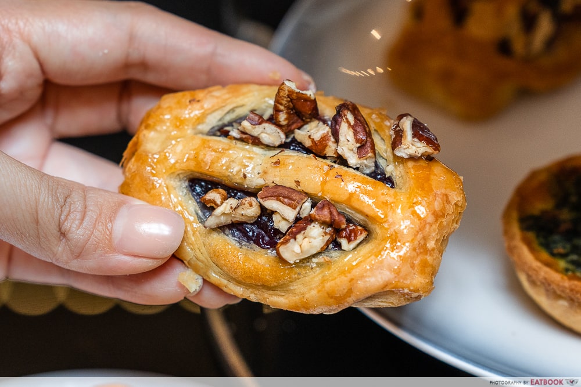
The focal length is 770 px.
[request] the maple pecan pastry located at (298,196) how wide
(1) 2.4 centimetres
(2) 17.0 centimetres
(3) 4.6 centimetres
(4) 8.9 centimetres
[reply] 3
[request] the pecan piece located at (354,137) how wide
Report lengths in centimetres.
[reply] 0.8 centimetres.
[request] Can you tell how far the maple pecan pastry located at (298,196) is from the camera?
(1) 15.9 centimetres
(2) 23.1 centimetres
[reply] 1
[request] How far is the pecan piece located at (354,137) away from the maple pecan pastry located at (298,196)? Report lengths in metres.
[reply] 0.017 metres.
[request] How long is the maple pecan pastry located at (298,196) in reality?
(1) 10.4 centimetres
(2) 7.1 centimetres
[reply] 2
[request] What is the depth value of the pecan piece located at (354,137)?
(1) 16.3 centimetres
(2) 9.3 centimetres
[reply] 1
